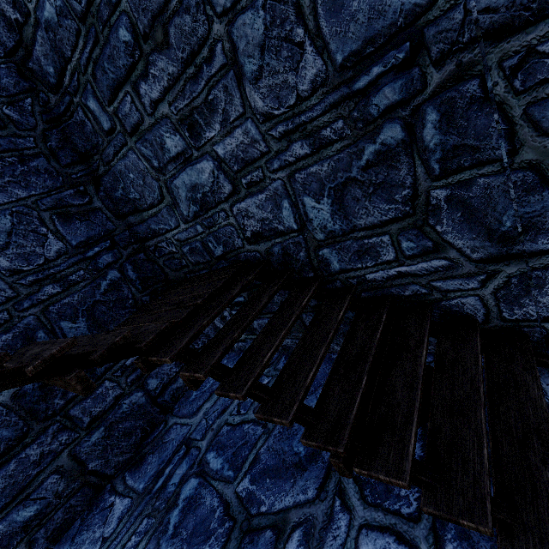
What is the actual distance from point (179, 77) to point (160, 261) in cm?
278

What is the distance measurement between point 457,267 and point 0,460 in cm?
524

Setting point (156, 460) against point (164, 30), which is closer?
point (164, 30)

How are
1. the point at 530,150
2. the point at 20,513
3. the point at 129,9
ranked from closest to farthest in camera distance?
the point at 530,150 → the point at 129,9 → the point at 20,513

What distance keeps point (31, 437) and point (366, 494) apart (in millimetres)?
3842

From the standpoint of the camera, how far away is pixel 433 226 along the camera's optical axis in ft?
7.84

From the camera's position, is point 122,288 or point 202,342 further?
point 202,342

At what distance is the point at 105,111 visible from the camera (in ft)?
11.7

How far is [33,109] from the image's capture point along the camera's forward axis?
3865 millimetres

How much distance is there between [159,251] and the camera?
4.63 metres

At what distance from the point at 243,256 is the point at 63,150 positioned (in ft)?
10.3

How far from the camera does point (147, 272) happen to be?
4.68 meters

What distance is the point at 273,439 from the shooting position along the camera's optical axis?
10.2 feet

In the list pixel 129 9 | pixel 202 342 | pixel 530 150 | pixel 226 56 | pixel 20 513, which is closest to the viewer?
pixel 530 150

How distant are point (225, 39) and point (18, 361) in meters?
3.37

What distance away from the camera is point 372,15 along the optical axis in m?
1.87

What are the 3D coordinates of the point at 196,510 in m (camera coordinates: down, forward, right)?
(2.42, 2.82, -0.80)

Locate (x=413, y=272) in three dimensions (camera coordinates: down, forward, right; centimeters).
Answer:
(-2, 270, 136)

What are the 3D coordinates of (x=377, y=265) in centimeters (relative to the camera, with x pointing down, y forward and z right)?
(-9, 285, 106)

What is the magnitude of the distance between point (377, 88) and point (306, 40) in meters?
0.67

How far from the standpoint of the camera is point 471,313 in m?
2.63

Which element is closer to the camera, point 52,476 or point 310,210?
point 310,210

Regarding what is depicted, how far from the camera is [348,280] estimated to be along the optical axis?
312cm
